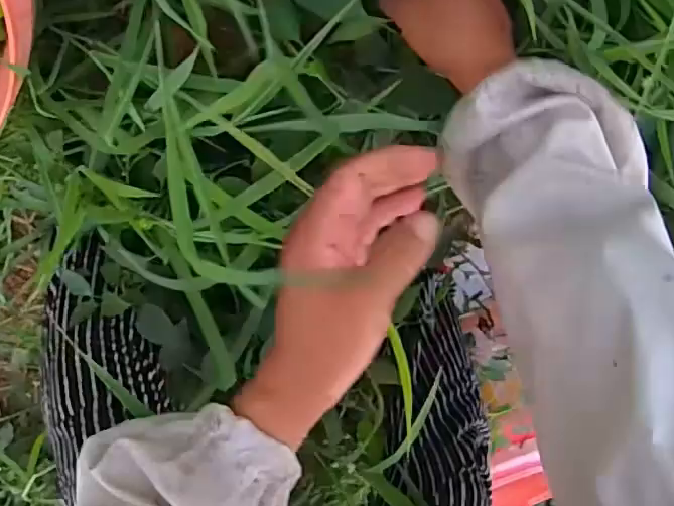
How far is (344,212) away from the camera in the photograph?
31.2cm

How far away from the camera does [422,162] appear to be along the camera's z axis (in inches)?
13.47

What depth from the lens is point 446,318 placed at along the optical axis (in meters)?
0.711

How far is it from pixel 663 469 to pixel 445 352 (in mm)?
472

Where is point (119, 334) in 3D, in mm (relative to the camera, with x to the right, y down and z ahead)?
(-182, 69, 498)

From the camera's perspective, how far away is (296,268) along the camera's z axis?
1.014 feet

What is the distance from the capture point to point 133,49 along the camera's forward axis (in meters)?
0.372

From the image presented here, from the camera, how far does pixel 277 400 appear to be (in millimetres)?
312

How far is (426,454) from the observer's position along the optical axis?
1.941 feet

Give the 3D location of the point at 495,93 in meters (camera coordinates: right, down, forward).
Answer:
(0.089, -0.085, 0.323)

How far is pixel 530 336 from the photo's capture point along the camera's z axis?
0.318 metres

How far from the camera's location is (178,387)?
55.4 centimetres

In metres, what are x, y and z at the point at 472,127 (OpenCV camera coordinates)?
(0.077, -0.068, 0.333)
